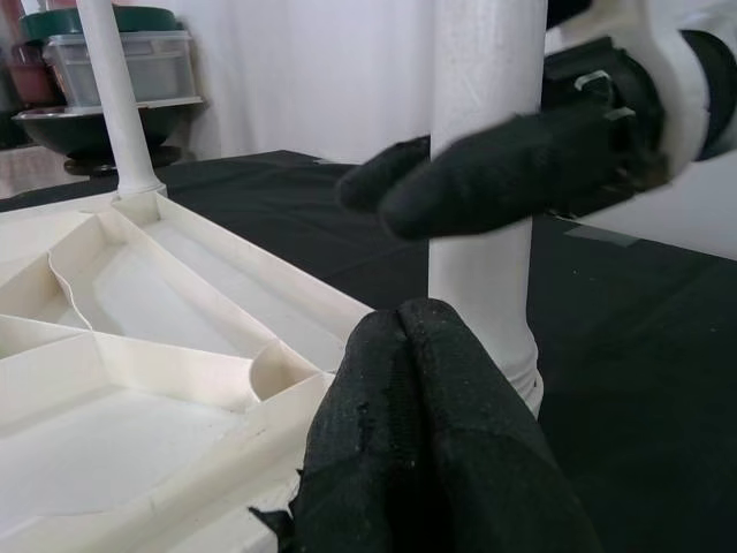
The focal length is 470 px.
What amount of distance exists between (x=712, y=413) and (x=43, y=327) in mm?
324

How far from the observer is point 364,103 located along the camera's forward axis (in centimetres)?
68.9

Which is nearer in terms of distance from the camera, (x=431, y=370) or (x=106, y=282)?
(x=431, y=370)

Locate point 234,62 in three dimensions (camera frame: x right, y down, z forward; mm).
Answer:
(-267, -412, 882)

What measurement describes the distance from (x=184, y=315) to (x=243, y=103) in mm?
724

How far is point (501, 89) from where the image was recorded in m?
0.128

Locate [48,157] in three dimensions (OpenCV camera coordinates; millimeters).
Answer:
(-730, -274, 1034)

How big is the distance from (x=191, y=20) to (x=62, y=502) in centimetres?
102.5

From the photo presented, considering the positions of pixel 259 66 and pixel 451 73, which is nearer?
pixel 451 73

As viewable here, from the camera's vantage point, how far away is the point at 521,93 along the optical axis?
12.9 centimetres

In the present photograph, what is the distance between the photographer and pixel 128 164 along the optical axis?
461 mm

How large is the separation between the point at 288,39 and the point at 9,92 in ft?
2.285

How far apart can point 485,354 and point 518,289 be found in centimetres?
9.7

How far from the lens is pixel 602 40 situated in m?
0.146

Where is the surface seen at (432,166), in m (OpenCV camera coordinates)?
(0.015, -0.029, 0.118)

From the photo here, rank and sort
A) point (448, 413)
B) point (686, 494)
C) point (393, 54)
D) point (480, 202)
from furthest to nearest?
point (393, 54), point (686, 494), point (480, 202), point (448, 413)

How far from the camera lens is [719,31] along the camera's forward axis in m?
0.146

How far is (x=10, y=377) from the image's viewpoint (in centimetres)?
20.9

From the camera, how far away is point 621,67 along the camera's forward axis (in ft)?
0.458

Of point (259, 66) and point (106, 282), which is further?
point (259, 66)

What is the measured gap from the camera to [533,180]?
0.117 m

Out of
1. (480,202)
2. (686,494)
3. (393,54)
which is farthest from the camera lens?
(393,54)

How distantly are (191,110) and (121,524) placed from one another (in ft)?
3.537
